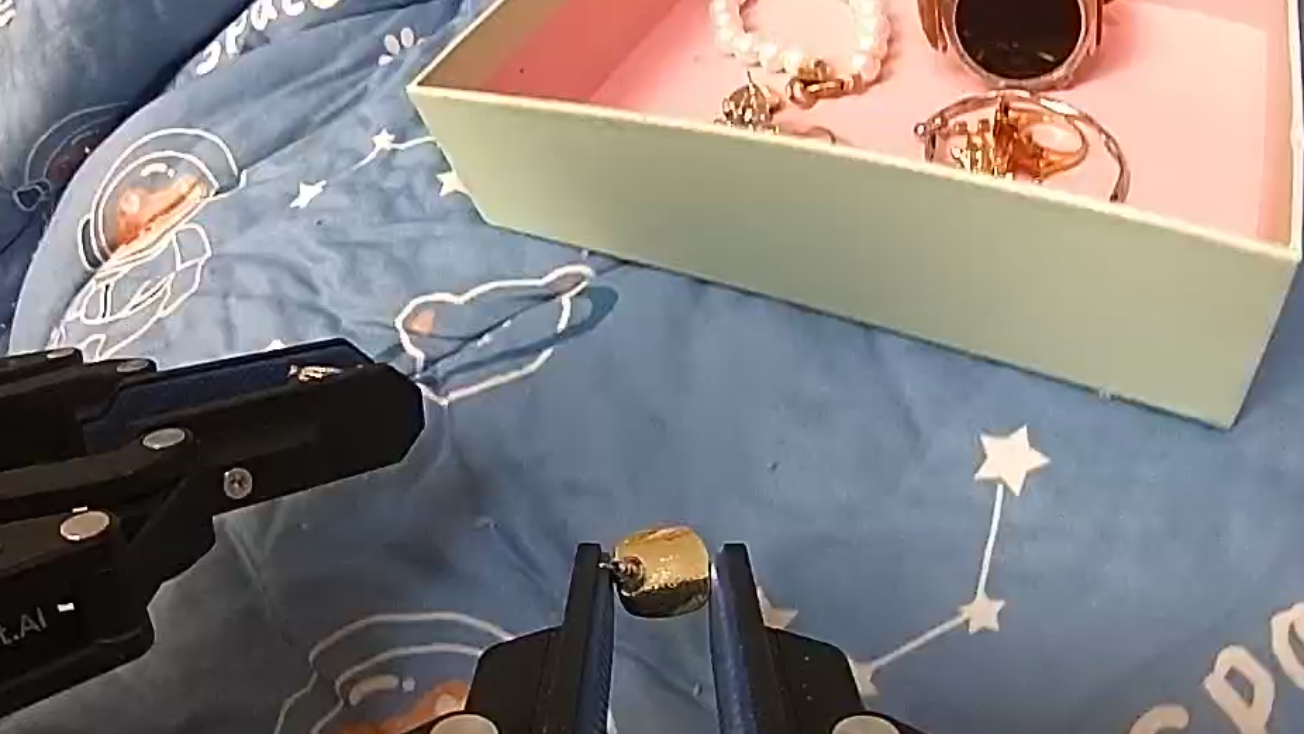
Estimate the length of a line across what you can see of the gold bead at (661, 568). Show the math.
True size: about 1.3 cm
Edges: (656, 528), (667, 616)
Size in pixels = sqrt((667 - 656)^2 + (616 - 528)^2) = 89 px
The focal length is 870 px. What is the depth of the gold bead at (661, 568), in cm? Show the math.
Depth = focal length * true size / size in pixels = 870 * 1.3 / 89 = 12.7 cm
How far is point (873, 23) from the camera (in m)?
0.237
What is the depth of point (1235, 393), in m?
0.131
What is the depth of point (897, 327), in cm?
17.5
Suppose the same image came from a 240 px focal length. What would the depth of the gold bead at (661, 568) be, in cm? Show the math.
Depth = focal length * true size / size in pixels = 240 * 1.3 / 89 = 3.5 cm
